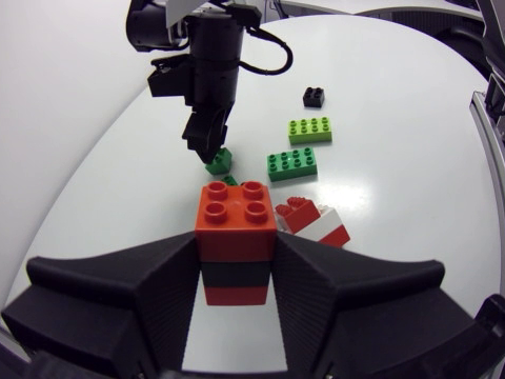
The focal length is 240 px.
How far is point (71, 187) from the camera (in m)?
0.512
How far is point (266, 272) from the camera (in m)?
0.100
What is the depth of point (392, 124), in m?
0.301
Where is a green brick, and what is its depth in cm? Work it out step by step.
Pixel: (290, 163)
Endpoints: (268, 168), (315, 160)
Size in pixels = sqrt((315 - 268)**2 + (168 - 160)**2) = 48 px
True size ~ 6.1 cm
Depth = focal length * true size / size in pixels = 240 * 6.1 / 48 = 30.5 cm
